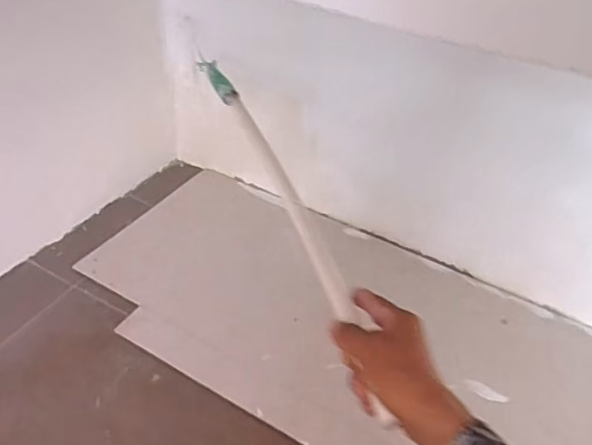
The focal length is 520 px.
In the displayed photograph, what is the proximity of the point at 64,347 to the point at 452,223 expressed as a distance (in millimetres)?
722

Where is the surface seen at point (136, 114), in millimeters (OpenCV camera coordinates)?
(-350, -236, 1138)

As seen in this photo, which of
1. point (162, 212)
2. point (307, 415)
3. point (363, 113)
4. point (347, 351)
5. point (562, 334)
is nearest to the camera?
point (347, 351)

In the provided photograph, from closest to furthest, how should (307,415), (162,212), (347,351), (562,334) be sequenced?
(347,351) → (307,415) → (562,334) → (162,212)

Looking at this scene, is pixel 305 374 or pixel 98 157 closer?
pixel 305 374

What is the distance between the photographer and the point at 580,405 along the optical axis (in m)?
0.802

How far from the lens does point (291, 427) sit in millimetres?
741

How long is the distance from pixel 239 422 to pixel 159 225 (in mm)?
485

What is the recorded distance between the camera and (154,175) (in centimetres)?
122.1

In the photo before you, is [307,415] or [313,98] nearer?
[307,415]

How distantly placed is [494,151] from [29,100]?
33.43 inches

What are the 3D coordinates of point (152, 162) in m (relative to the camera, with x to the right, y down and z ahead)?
(-0.334, -0.141, 1.213)

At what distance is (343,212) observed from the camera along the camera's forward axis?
1.105 m

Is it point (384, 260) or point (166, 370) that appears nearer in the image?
point (166, 370)

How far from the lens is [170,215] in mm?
1120

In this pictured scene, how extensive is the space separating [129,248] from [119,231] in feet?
0.240

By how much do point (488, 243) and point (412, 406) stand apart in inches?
25.92

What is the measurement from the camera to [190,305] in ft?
2.964

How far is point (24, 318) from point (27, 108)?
1.278 ft

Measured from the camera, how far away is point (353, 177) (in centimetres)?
106.5

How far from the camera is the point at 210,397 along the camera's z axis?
777 mm

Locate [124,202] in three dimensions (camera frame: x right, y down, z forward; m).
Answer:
(-0.378, -0.045, 1.147)

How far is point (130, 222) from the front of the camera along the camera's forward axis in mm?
1106
